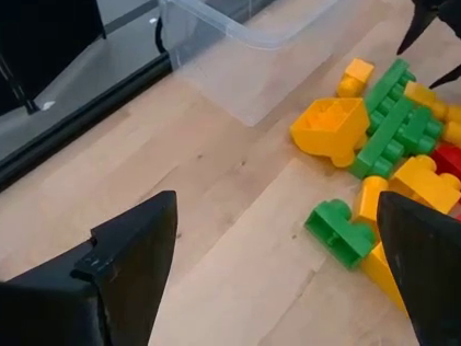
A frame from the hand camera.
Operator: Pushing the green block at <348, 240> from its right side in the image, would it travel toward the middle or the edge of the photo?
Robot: The middle.
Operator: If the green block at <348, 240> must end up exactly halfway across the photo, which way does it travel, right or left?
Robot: Left.
